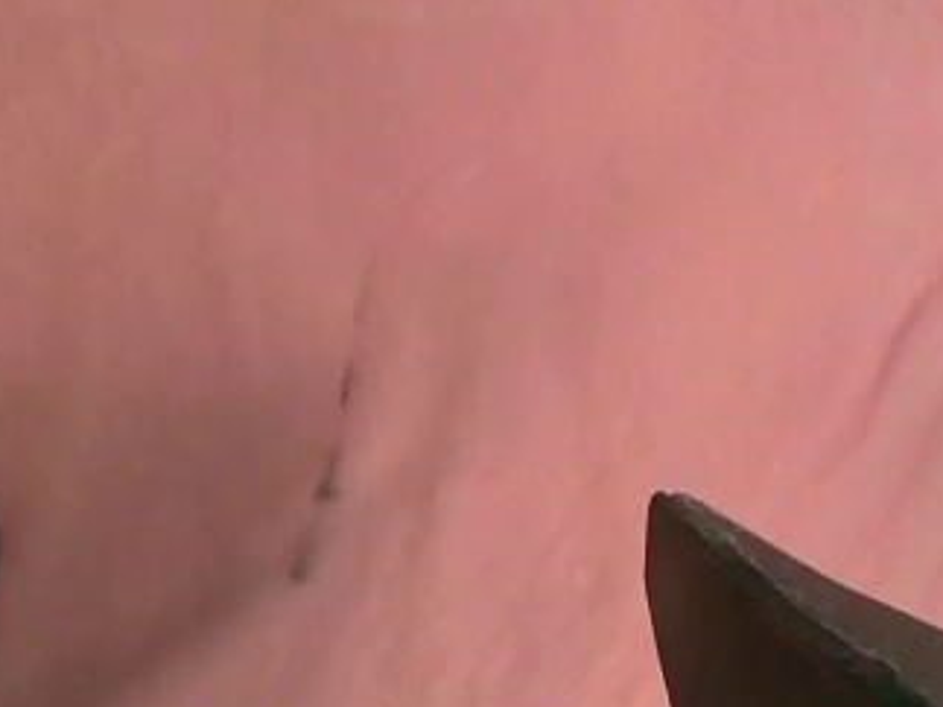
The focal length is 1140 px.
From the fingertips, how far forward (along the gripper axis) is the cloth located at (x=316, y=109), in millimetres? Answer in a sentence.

Projected onto the approach axis, the distance from the fingertips to the cloth located at (x=316, y=109) comes to 61 mm.

